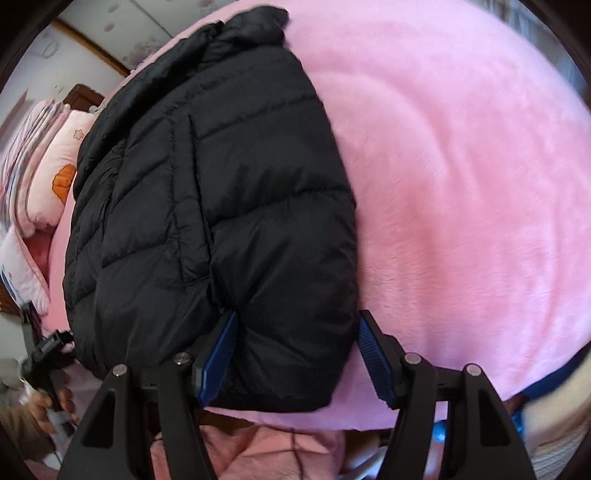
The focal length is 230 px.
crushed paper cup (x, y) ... not in the image
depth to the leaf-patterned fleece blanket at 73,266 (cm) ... can't see any leaf-patterned fleece blanket
